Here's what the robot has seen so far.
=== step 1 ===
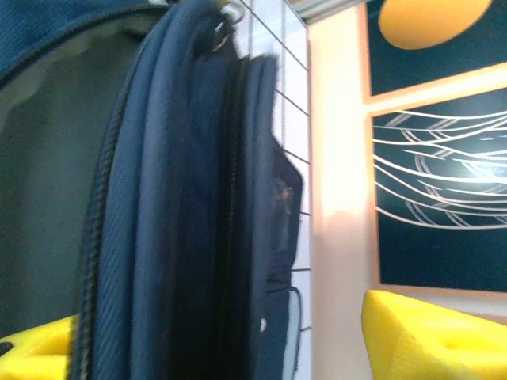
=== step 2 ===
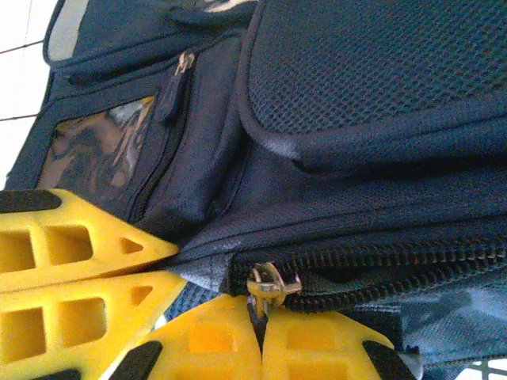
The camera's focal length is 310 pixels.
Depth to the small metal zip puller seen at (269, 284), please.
0.072 m
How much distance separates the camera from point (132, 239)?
0.090 m
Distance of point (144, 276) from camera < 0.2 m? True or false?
true
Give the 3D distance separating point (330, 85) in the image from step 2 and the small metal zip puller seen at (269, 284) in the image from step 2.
0.052 m
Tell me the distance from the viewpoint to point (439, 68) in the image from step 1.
0.542 m
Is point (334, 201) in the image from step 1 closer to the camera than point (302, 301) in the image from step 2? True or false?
false
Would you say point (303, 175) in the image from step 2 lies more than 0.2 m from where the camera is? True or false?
false
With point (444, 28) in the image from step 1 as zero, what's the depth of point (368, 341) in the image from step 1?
-0.462 m
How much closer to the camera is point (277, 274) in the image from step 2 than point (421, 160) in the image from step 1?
0.457 m
